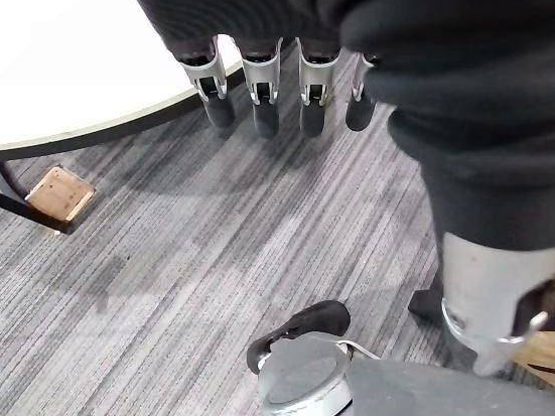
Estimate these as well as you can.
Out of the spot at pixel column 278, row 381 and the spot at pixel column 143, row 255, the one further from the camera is the spot at pixel column 143, row 255.
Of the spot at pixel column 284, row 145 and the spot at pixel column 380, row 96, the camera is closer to the spot at pixel column 380, row 96.
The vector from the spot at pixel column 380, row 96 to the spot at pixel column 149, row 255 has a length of 66.5 centimetres.
